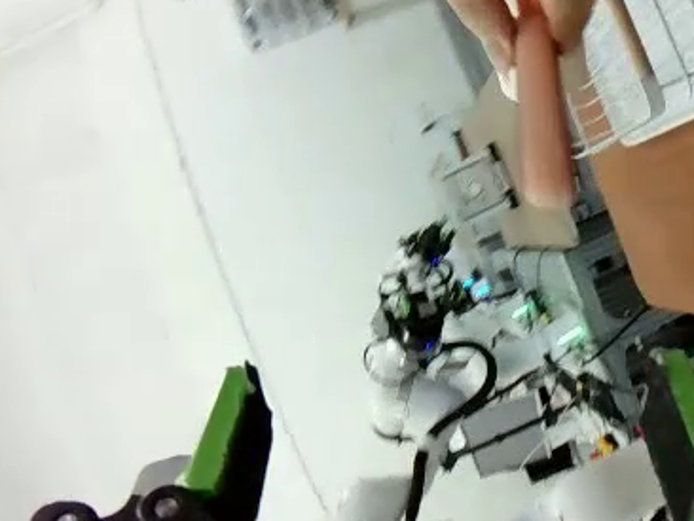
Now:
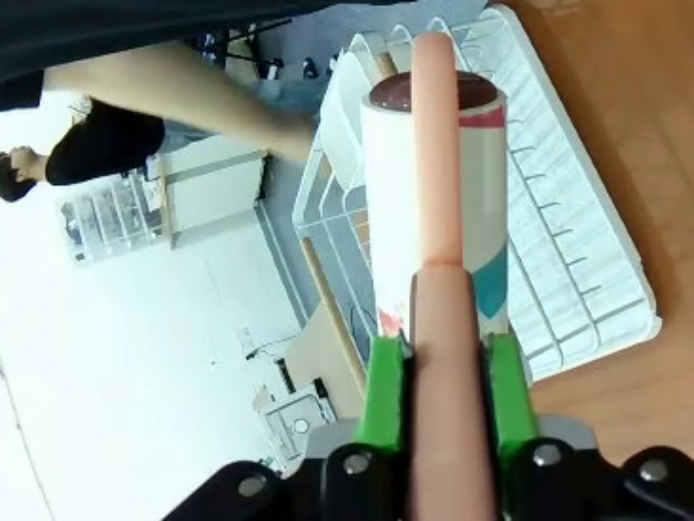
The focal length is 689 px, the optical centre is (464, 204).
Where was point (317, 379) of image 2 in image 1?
[491, 144]
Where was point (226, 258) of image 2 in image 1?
[402, 36]
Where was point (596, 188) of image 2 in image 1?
out of view
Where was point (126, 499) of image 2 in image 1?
[306, 271]
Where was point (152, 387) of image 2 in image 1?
[332, 163]
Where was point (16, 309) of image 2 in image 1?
[195, 100]
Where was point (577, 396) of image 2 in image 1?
out of view
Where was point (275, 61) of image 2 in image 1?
out of view
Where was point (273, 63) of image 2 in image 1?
out of view
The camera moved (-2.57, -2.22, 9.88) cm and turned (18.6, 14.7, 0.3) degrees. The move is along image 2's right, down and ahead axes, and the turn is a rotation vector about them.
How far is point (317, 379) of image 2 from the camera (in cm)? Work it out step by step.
In image 1: (491, 144)
Lens distortion: too large to triangulate
Depth by eye ≈ 235.8 cm
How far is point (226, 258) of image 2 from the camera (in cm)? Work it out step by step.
In image 1: (402, 36)
Lens distortion: too large to triangulate
Depth by eye ≈ 557.2 cm
